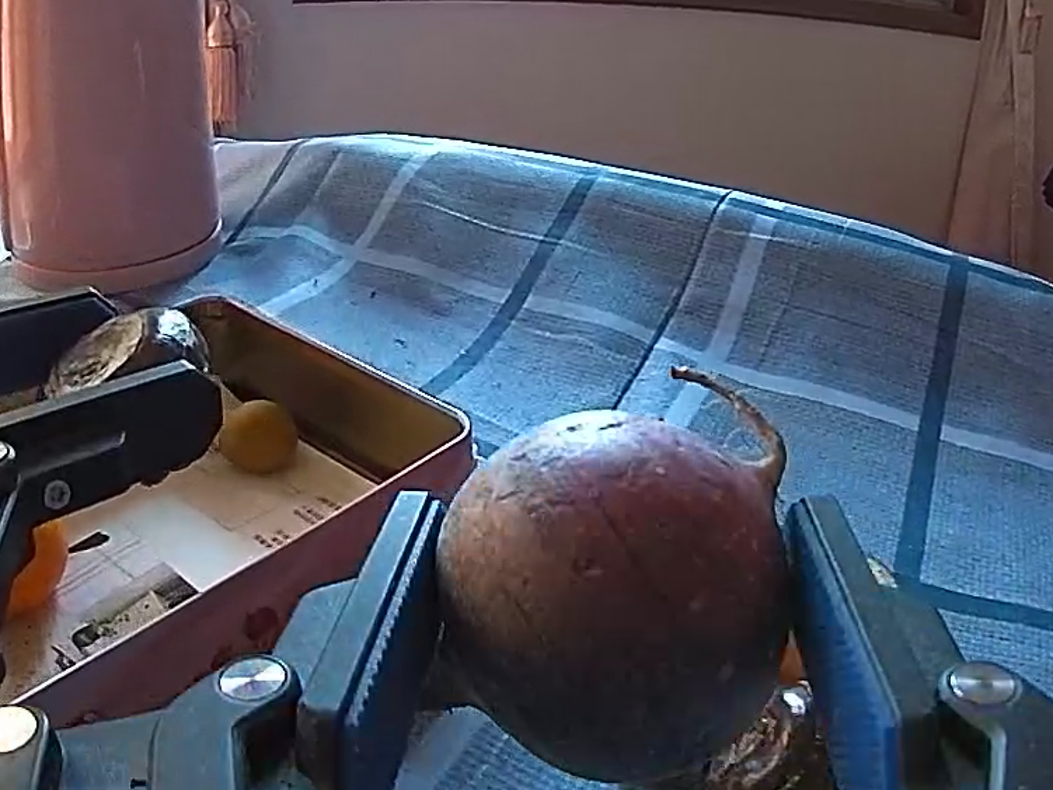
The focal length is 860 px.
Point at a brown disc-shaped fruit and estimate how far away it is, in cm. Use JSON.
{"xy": [612, 561], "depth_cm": 9.2}
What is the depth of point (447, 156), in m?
0.503
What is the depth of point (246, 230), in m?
0.496
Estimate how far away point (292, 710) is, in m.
0.073
